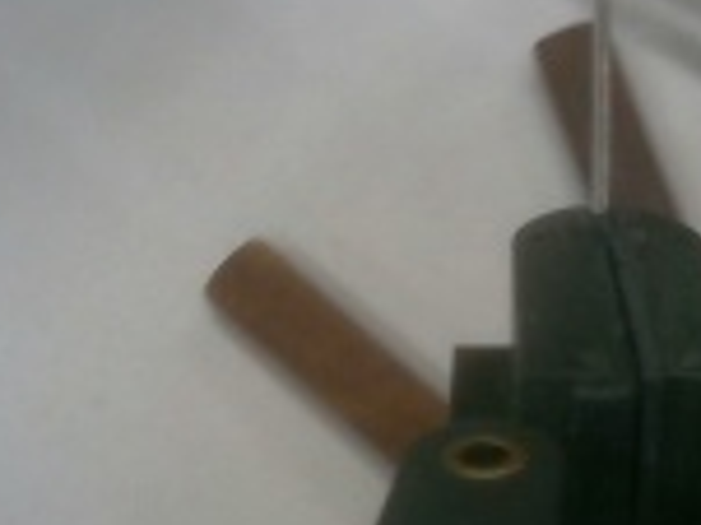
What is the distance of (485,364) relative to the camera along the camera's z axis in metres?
0.081

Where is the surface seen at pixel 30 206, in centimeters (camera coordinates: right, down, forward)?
(-7.0, -1.3, 24.0)

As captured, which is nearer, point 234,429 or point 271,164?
point 234,429

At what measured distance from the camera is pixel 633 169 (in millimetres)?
193

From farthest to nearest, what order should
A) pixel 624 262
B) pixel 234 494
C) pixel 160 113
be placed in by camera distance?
1. pixel 160 113
2. pixel 234 494
3. pixel 624 262

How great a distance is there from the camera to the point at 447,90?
8.64 inches

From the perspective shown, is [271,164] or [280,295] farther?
[271,164]

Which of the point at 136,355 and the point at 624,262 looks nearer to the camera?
the point at 624,262

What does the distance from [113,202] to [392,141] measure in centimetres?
6.4

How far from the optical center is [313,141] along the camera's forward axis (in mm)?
224

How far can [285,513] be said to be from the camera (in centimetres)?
18.7

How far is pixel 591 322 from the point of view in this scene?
80mm

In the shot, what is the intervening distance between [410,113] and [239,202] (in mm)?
41

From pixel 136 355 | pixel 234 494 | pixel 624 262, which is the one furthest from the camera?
pixel 136 355

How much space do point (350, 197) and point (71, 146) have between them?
0.235 feet

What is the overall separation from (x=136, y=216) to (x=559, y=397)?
16.8 centimetres

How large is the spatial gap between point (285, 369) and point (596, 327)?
4.69 inches

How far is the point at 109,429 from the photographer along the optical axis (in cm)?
20.7

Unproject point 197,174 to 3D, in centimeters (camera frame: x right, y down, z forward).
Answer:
(-3.3, -2.0, 23.0)

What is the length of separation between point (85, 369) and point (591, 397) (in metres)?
0.159

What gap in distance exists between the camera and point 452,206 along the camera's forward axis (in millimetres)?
205

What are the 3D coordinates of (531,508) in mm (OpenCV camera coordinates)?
(12, 16, 64)

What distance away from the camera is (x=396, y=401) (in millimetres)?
179
